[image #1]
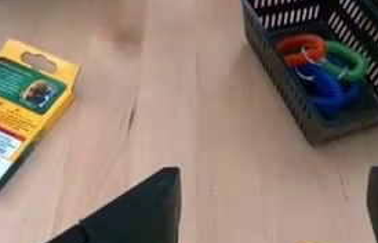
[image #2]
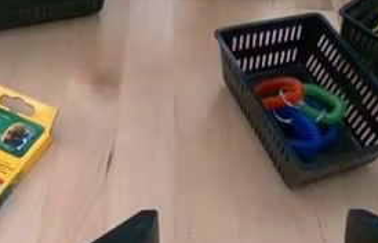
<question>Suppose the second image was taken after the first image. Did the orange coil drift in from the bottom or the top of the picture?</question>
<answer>the top</answer>
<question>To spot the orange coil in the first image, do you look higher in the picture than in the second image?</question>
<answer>yes</answer>
